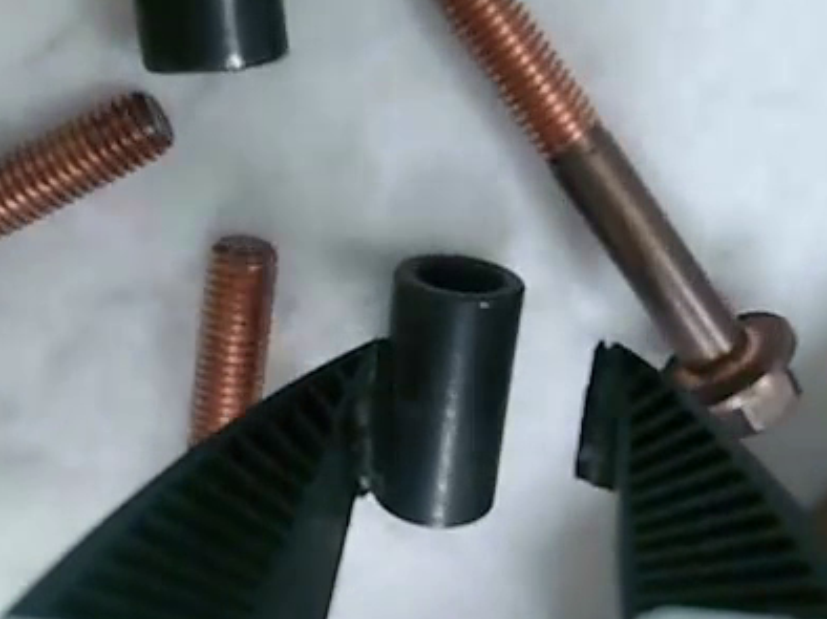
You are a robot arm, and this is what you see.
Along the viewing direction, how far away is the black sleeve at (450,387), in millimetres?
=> About 122 millimetres from the camera.
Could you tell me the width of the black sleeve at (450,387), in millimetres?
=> About 17 millimetres.
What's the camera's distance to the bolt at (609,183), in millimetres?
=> The camera is 122 millimetres from the bolt at (609,183).
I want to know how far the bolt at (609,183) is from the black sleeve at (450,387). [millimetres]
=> My estimate is 33 millimetres.
